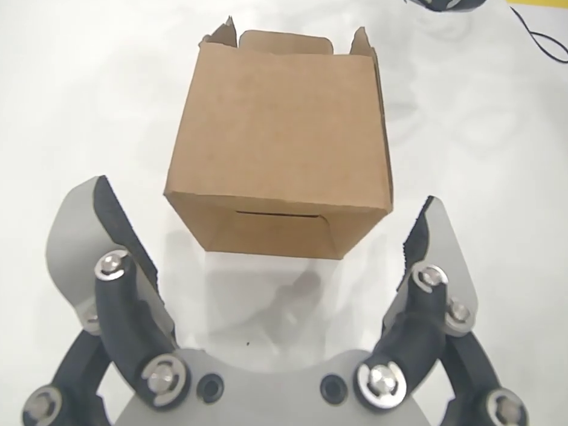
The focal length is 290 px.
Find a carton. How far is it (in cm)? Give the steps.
Position in the image: (281, 133)
Endpoints: (177, 134), (388, 146)
Size in the image = √((388 - 177)² + (146 - 134)²) = 211 px
True size ≈ 7.2 cm
Depth = focal length × true size / size in the image = 290 × 7.2 / 211 = 9.9 cm
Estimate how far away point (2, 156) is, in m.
0.192
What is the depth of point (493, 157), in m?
0.208
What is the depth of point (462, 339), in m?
0.076
